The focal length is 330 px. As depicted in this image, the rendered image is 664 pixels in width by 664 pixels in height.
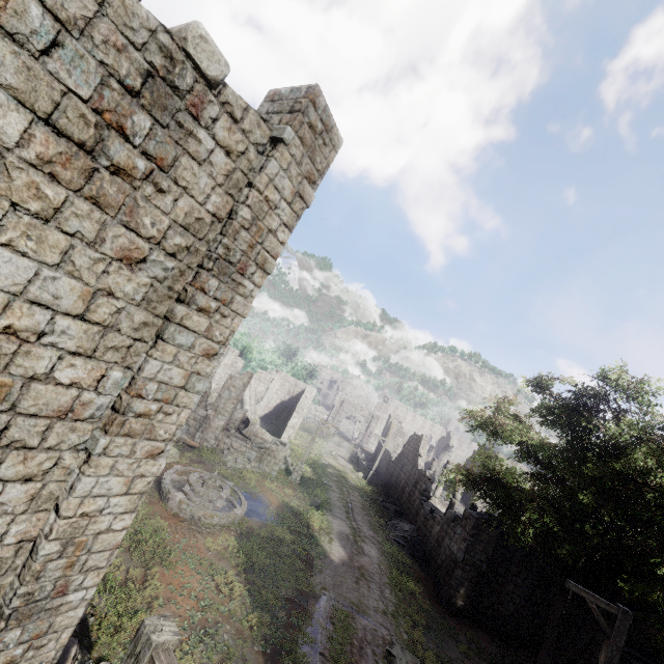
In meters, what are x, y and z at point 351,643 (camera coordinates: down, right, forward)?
(10.42, 0.64, 11.09)

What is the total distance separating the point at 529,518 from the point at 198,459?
17.4 m

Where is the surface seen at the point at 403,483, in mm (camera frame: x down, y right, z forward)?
(14106, 6596, 30812)

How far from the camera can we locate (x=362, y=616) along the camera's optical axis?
12.8 metres

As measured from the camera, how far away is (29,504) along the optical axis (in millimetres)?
4797

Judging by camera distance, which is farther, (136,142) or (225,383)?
(225,383)

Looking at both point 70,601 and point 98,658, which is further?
point 98,658

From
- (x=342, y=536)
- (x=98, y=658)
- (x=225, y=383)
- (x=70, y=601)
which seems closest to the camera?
(x=70, y=601)

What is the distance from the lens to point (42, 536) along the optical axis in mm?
4949

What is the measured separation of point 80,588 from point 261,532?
10457 mm

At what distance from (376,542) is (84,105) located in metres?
22.8

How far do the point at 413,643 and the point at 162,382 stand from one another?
14.5 m

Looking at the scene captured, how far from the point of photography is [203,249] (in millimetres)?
5688

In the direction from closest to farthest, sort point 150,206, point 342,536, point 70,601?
point 150,206 → point 70,601 → point 342,536

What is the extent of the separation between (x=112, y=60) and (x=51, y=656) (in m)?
8.94

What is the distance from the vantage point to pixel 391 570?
17531 mm

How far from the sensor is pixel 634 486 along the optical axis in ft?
38.1

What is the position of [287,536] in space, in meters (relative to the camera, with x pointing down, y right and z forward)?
(9.59, -2.06, 15.54)

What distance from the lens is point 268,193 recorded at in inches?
236

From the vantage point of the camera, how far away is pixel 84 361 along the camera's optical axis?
481 cm

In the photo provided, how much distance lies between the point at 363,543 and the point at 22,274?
20.4 meters

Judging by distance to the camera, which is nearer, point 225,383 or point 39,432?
point 39,432

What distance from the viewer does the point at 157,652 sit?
3109 mm
